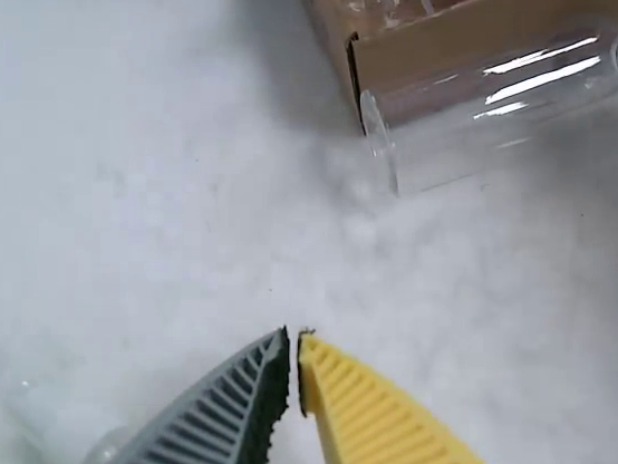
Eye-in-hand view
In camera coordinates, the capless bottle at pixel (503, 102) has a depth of 21 centimetres.
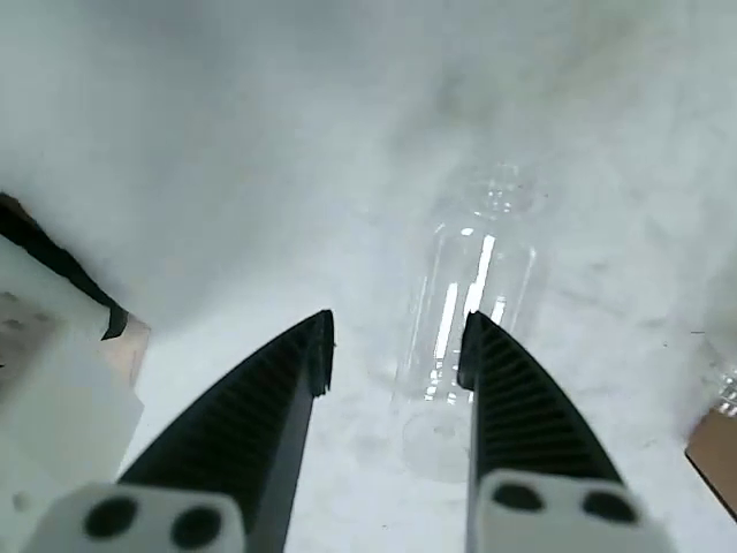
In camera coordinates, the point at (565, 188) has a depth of 19 centimetres.
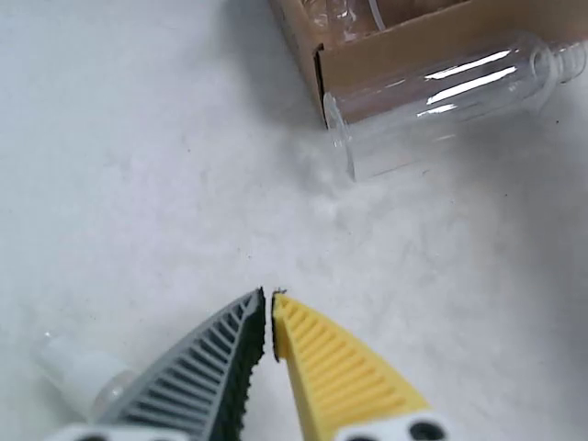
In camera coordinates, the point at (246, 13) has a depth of 27 centimetres.
